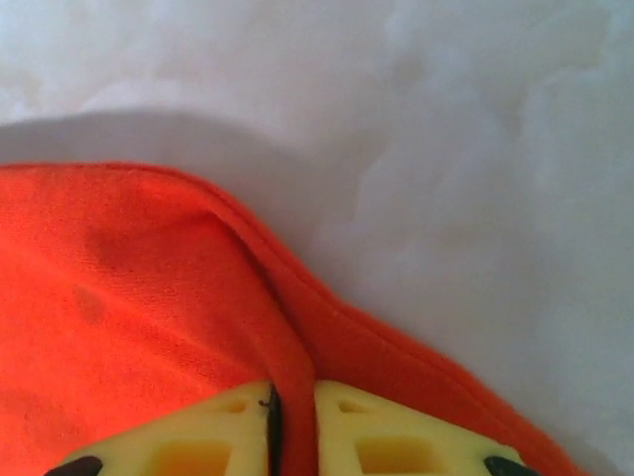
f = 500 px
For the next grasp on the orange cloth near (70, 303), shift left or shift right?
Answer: left
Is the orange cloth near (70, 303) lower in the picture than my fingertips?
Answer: no
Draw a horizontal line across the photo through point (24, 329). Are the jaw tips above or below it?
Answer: below
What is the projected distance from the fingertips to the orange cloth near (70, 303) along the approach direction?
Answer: 2.5 cm
